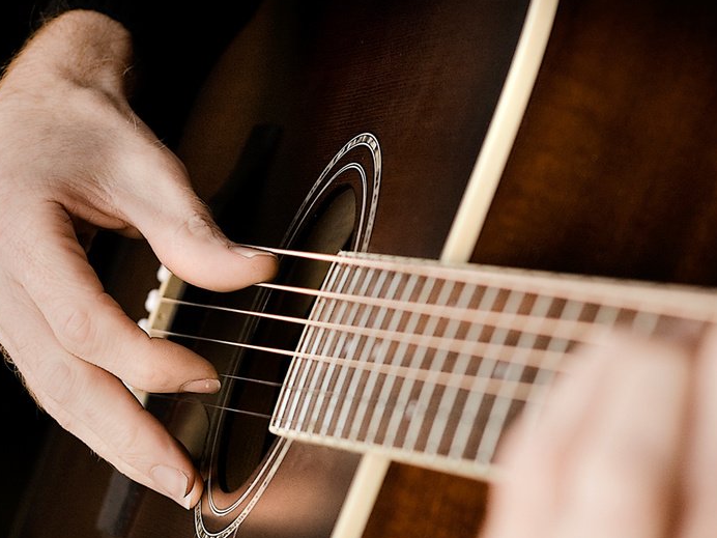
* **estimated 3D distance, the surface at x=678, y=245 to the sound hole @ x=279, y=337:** 119 mm
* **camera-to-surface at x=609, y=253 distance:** 290 mm
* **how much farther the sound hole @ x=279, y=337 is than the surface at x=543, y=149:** 68 mm
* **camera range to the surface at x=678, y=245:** 293 mm
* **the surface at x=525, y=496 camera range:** 191 mm
